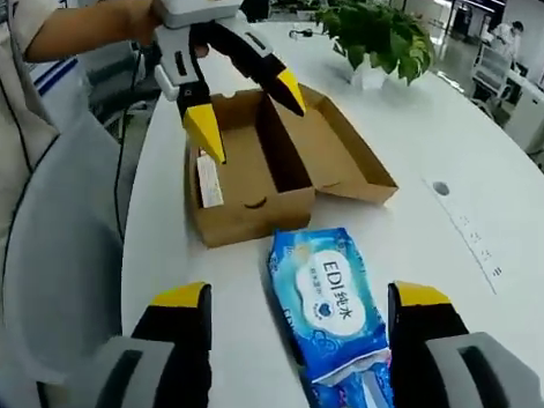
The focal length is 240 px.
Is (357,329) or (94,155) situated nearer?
(357,329)

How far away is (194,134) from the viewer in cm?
17.4

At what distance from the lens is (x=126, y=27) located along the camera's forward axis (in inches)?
7.02

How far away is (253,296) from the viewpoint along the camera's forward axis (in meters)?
0.30

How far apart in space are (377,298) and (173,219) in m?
0.33

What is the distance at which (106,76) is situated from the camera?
158.2 cm

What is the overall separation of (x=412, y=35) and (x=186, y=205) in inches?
27.58

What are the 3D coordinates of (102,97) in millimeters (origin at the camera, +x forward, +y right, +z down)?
(1478, -1410, -796)

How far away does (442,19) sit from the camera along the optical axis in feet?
10.89

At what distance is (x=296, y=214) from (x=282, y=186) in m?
0.10

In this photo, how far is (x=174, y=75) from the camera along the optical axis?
0.524ft

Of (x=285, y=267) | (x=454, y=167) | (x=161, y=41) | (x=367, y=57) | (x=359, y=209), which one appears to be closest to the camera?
(x=161, y=41)

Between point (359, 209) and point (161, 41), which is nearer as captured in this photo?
point (161, 41)

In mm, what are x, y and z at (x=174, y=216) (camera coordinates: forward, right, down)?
(379, -160, 23)

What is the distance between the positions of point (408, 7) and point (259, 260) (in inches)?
270.78

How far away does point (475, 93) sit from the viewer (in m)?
2.23

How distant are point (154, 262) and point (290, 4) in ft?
20.57

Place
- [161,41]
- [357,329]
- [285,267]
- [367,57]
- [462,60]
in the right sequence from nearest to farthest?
[161,41], [357,329], [285,267], [367,57], [462,60]

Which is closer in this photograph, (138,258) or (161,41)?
(161,41)

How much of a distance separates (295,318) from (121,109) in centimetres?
237.5

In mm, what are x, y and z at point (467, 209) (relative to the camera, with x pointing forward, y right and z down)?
(370, 384, 22)

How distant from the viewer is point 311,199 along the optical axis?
0.31m

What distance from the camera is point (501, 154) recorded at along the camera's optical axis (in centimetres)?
48.2
